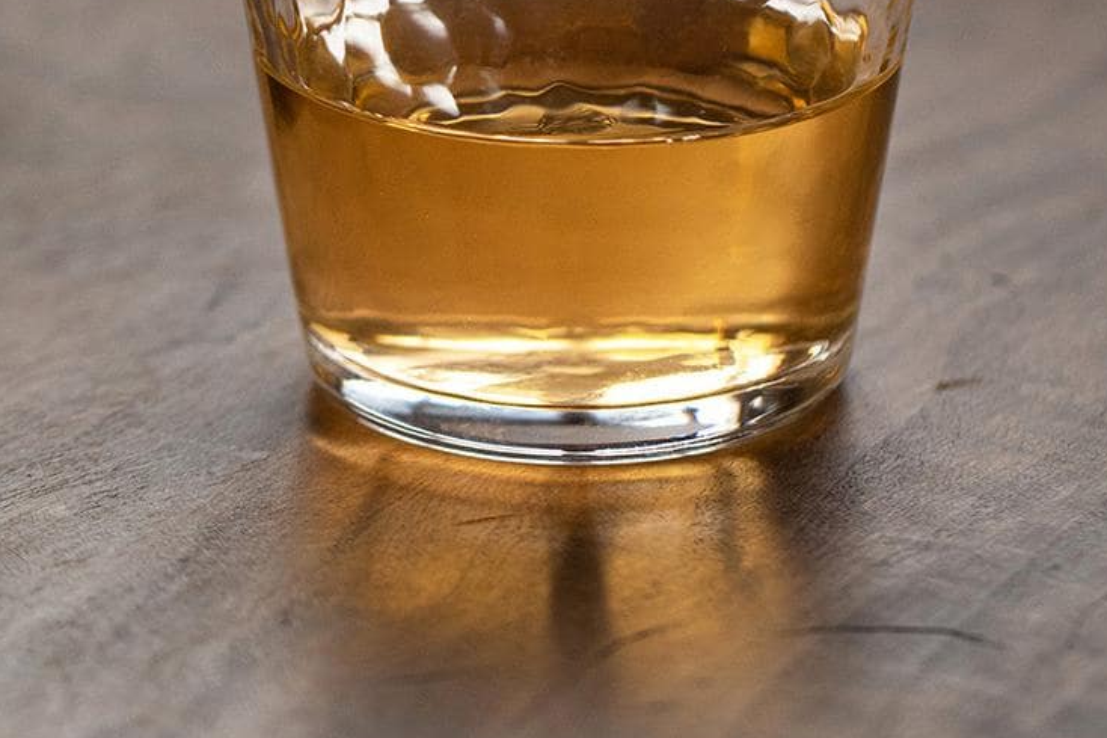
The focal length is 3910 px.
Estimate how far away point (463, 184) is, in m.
0.46
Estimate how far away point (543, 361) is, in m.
0.47
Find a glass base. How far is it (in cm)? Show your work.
Location: (576, 427)
Opposite edges: (334, 396), (834, 385)
Size in pixels = √((834 − 334)² + (396 − 385)²) = 500 px
True size ≈ 6.0 cm
Distance from the camera = focal length × true size ÷ size in pixels = 3910 × 6.0 ÷ 500 = 46.9 cm
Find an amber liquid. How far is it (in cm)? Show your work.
Location: (578, 187)
Opposite edges: (278, 192), (878, 181)
Size in pixels = √((878 − 278)² + (192 − 181)²) = 600 px
True size ≈ 7.1 cm
Distance from the camera = focal length × true size ÷ size in pixels = 3910 × 7.1 ÷ 600 = 46.3 cm
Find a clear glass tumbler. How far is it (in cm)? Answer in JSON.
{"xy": [579, 88], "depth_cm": 46.8}
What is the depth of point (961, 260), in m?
0.53
